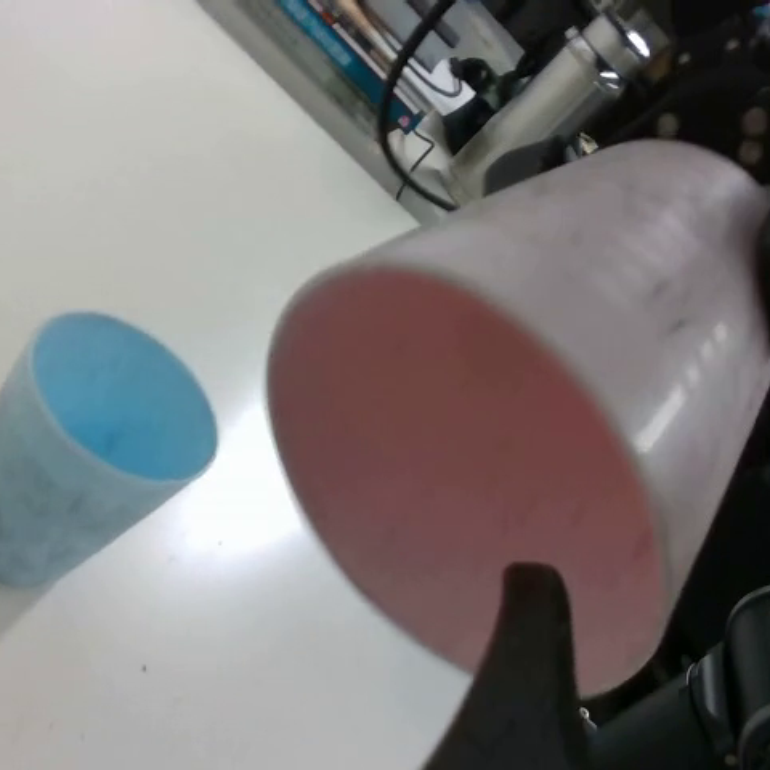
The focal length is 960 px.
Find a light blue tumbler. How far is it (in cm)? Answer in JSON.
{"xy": [100, 425], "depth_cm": 39.2}
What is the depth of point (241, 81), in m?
0.837
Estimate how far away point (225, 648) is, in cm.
42.4
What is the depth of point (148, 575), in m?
0.421
